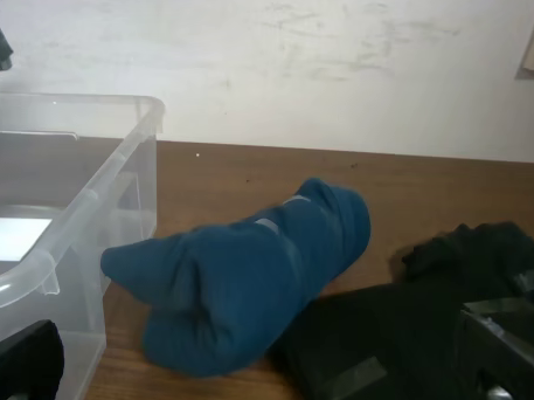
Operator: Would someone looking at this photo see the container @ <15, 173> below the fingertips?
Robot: No.
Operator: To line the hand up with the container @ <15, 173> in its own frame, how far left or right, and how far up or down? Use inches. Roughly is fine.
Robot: Left 10 inches, down 3 inches.
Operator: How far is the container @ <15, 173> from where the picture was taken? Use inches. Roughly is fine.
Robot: 17 inches.
